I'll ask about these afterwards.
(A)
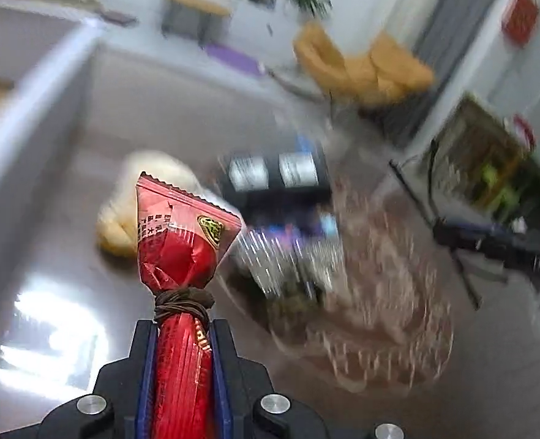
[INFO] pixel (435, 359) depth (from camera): 40.0 cm
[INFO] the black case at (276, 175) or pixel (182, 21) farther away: Pixel (182, 21)
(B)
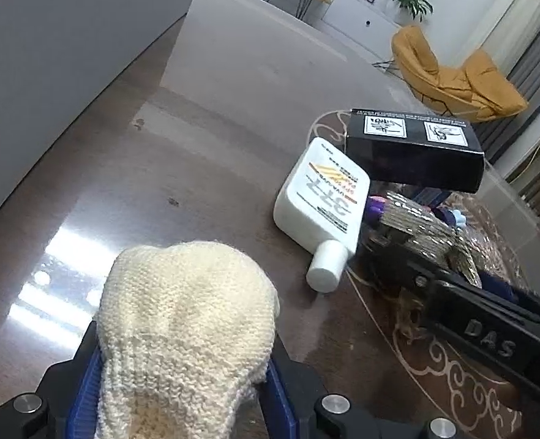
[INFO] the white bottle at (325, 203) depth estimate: 20.9 cm
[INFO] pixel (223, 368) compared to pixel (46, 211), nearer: Pixel (223, 368)
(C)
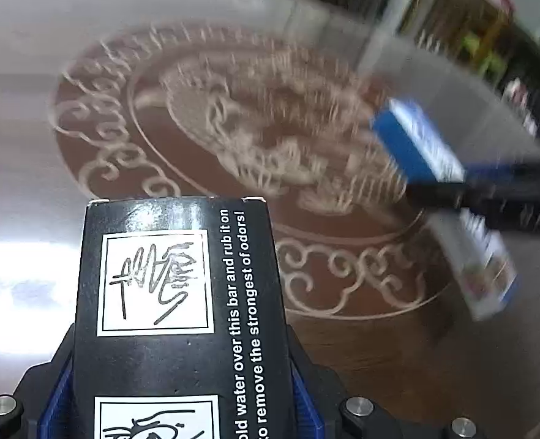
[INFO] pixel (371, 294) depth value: 22.8 cm
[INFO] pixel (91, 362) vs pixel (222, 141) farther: Pixel (222, 141)
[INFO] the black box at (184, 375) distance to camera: 8.6 cm
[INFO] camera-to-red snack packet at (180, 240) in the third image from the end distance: 12.3 cm
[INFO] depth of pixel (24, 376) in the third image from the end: 18.1 cm
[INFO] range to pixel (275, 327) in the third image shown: 9.9 cm
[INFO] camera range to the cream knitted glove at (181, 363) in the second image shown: 8.1 cm
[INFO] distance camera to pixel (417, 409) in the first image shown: 33.0 cm
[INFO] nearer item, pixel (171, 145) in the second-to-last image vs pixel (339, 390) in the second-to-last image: Pixel (339, 390) in the second-to-last image
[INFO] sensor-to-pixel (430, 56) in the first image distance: 254.9 cm
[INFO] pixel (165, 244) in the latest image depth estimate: 10.6 cm
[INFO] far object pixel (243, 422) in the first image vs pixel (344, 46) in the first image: Pixel (344, 46) in the first image
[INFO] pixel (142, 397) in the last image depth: 8.0 cm
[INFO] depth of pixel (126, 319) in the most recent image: 9.1 cm
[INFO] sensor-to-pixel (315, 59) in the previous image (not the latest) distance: 45.6 cm
